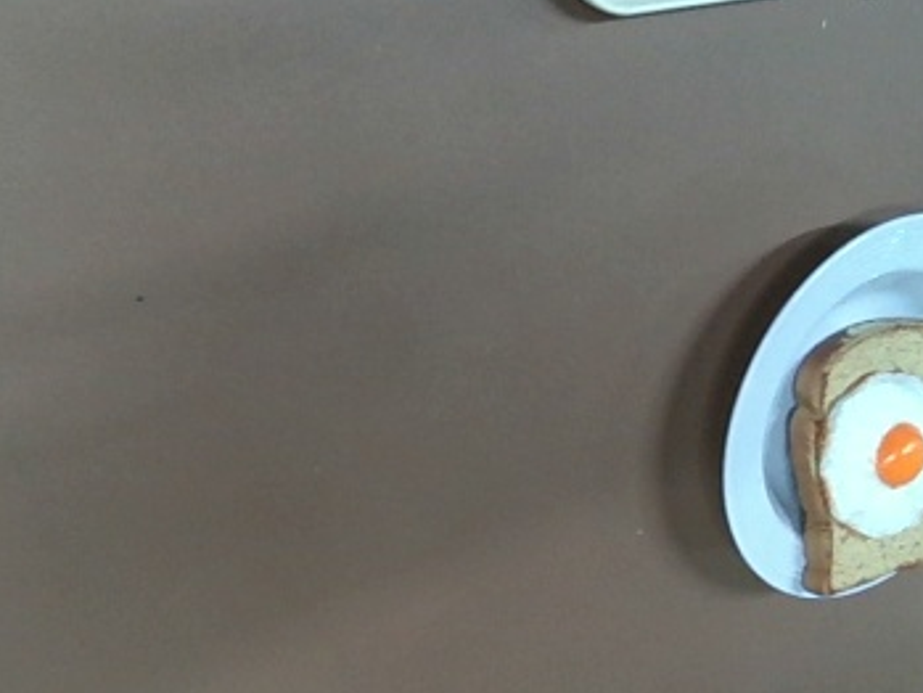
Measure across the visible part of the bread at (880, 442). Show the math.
Actual size ≈ 14.0 cm
Endpoints: (867, 324), (894, 569)
Size in the image = √((894 − 867)² + (569 − 324)²) = 246 px
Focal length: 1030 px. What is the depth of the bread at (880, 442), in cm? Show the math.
Distance = focal length × actual size ÷ size in the image = 1030 × 14.0 ÷ 246 = 58.6 cm
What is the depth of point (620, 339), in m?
0.506
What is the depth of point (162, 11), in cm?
37.3
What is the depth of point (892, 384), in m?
0.550
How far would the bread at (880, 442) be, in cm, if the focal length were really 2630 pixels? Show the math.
Distance = focal length × actual size ÷ size in the image = 2630 × 14.0 ÷ 246 = 149.7 cm
